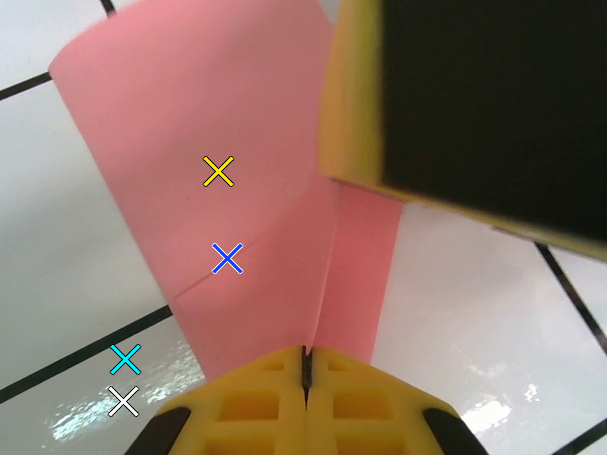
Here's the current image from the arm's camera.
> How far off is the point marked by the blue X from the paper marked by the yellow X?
It's about 32mm.
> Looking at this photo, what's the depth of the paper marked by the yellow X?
135mm.
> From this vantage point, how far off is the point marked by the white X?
Looks like 119mm.
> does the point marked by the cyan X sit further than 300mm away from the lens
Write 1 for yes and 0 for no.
0
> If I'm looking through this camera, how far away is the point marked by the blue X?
129mm from the camera.
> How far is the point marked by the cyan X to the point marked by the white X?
Roughly 13mm in a straight line.
